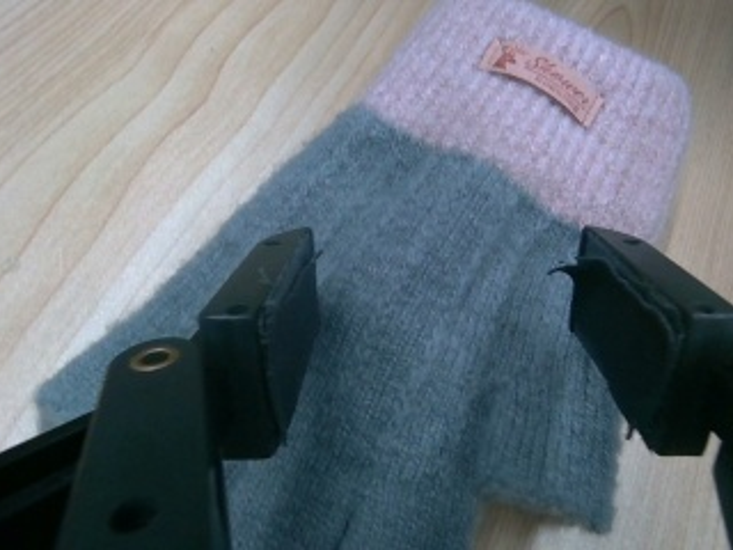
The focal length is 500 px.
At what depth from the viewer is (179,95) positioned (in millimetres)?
164

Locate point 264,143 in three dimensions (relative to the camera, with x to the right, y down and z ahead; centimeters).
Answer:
(-3.1, -4.1, 15.7)

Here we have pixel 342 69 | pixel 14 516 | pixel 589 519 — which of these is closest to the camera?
pixel 14 516

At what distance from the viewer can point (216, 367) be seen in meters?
0.073

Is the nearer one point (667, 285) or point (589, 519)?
point (667, 285)

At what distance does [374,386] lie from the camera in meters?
0.110

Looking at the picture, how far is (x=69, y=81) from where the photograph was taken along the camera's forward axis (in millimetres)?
164

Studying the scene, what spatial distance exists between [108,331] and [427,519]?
0.287ft

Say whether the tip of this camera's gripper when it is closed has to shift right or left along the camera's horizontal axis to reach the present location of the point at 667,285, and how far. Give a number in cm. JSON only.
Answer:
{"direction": "right", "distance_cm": 2.6}

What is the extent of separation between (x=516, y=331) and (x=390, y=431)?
39 mm

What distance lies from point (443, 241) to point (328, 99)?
0.073m

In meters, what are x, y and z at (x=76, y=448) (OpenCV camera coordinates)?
(-0.038, 0.023, 0.069)

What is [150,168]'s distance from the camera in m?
0.151

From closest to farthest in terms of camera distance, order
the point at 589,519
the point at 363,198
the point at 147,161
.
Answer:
the point at 589,519 < the point at 363,198 < the point at 147,161

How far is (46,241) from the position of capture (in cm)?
13.9

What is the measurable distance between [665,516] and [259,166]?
0.144 meters

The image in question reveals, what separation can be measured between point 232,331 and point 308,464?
0.154 ft

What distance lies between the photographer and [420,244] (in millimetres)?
124

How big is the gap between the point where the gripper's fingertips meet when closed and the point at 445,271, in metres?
0.012

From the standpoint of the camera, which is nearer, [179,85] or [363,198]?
[363,198]

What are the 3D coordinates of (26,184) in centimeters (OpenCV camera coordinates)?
(-9.4, -2.5, 14.6)

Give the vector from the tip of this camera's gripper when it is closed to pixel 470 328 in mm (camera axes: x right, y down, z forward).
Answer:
(5, 5, 4)

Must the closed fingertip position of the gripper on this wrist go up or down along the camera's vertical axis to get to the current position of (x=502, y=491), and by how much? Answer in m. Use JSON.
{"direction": "down", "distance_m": 0.040}

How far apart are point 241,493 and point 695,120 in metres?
0.191

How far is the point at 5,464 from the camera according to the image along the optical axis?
0.215 ft

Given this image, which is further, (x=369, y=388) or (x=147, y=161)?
(x=147, y=161)

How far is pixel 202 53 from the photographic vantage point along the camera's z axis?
0.565 feet
